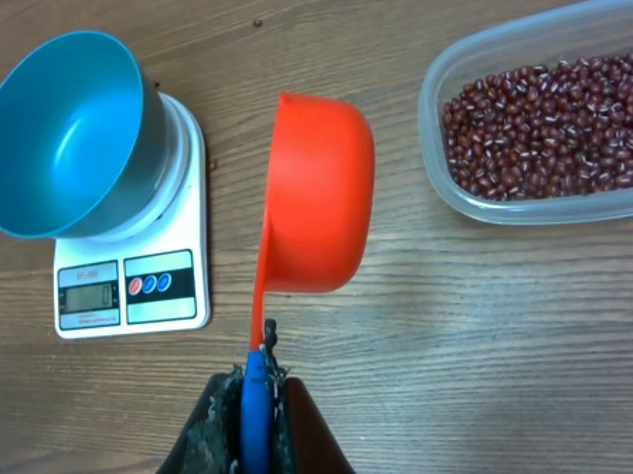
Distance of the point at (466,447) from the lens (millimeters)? 295 mm.
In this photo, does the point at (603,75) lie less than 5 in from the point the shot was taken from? No.
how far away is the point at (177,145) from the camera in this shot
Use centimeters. 36.5 cm.
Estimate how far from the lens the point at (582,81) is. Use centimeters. 28.8 cm.
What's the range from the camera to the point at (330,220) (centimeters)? 11.6 cm.
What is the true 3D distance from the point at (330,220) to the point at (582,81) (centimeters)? 24.7 cm.
